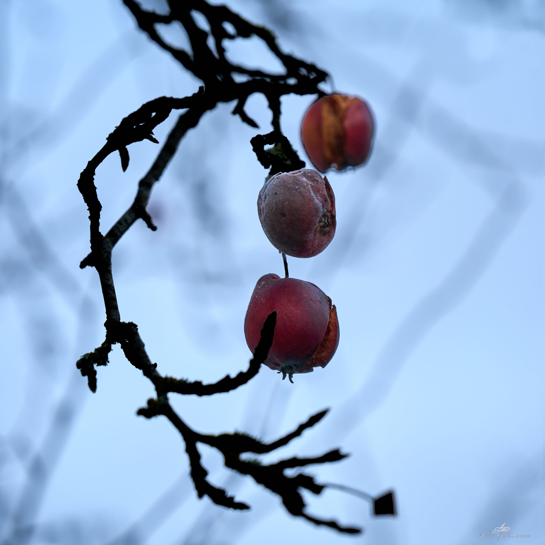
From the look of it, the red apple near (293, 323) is 12.3 in from the camera.
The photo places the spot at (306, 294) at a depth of 12.6 in.
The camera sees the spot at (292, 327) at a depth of 12.3 in.
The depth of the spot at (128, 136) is 10.9 in.
